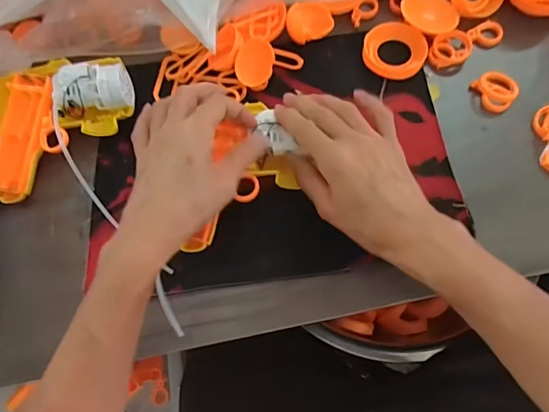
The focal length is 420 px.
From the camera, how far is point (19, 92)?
0.377 m

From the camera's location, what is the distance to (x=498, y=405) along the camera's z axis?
408 mm

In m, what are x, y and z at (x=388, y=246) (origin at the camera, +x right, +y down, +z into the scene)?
(0.079, 0.028, 0.286)

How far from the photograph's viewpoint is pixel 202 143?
282 millimetres

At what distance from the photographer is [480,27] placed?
0.399 meters

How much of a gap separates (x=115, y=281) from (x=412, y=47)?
33.1 centimetres

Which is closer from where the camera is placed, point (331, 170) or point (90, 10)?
point (331, 170)

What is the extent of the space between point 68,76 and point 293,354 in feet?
1.215

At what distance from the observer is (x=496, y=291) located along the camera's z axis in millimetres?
265

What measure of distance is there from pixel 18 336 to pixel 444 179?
39.0 centimetres

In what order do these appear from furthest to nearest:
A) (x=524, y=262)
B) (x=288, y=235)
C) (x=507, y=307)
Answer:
1. (x=524, y=262)
2. (x=288, y=235)
3. (x=507, y=307)

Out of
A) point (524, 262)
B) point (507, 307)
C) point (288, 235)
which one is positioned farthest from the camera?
point (524, 262)

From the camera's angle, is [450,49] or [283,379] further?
[283,379]

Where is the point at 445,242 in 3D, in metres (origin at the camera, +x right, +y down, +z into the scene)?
(0.113, 0.024, 0.276)

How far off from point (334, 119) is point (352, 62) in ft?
0.362

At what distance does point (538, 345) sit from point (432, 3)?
12.13 inches

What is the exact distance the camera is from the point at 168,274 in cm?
34.4

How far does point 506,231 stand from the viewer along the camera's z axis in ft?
1.330

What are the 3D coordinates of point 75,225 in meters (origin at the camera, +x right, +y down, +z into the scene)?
(-0.178, 0.018, 0.371)

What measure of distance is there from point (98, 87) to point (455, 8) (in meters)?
0.336

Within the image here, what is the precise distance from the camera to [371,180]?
0.934ft

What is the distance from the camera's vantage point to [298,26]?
1.269 ft

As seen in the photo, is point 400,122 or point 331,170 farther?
point 400,122
